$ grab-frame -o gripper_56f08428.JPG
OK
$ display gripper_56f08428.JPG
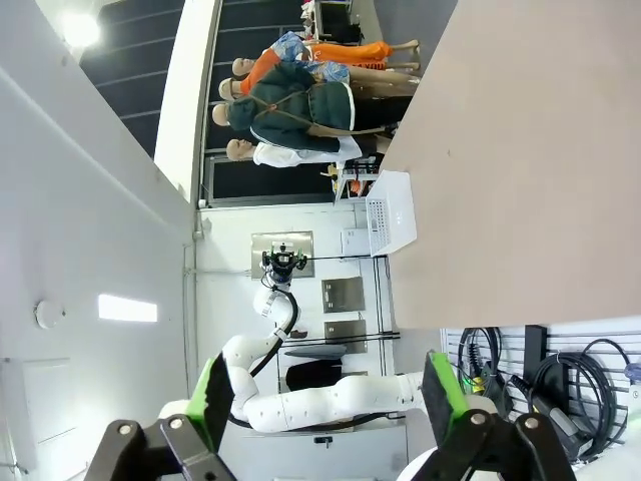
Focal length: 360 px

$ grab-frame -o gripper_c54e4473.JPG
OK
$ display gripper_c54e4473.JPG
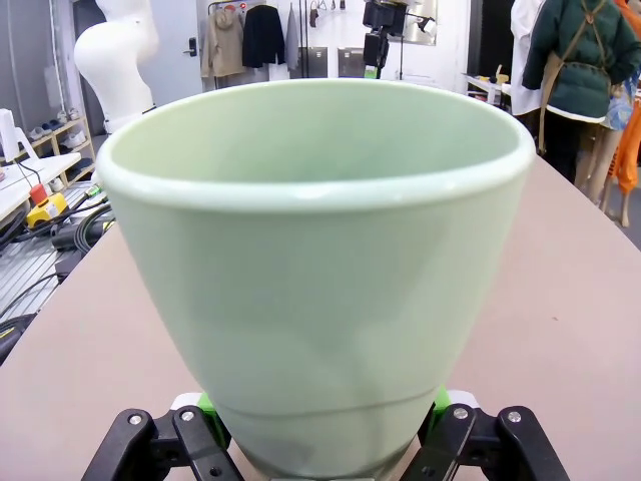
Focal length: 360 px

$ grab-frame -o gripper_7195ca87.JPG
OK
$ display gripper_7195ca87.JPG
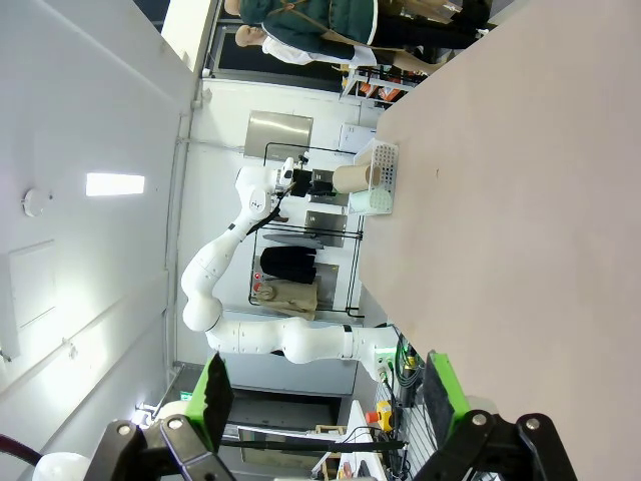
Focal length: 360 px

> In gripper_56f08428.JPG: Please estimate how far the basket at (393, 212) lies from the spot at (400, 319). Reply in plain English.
Approximately 0.36 m.
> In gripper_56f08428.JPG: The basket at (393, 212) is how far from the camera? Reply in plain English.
Its depth is about 1.05 m.
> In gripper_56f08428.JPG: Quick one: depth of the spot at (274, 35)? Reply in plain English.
That's 5.09 m.
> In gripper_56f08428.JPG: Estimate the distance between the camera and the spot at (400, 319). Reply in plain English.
Depth: 1.16 m.
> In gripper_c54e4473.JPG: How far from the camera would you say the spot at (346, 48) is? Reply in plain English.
Estimated at 3.17 m.
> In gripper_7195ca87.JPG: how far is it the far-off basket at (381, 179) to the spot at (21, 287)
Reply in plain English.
approx 1.88 m
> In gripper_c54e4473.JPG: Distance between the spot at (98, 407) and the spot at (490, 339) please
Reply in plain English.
~0.25 m
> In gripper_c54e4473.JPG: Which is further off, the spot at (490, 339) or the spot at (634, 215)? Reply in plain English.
The spot at (634, 215) is further away.
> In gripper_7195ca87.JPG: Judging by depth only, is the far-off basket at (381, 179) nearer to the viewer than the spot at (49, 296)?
Yes
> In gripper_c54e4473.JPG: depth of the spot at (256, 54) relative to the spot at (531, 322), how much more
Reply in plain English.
Roughly 2.98 m farther from the camera.
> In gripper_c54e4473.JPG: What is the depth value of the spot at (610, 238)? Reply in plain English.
Estimated at 0.32 m.
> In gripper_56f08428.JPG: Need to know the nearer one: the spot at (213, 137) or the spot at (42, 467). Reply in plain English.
The spot at (42, 467), I think.
